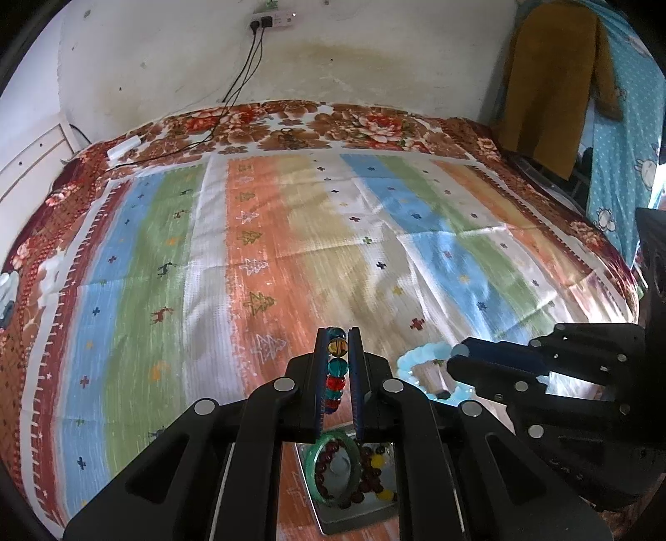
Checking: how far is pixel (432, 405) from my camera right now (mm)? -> In this image, the depth of pixel (432, 405) is roughly 68 millimeters.
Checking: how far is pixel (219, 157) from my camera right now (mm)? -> In this image, the depth of pixel (219, 157) is roughly 608 millimeters.
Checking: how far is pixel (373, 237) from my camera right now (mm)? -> In this image, the depth of pixel (373, 237) is roughly 436 millimeters.
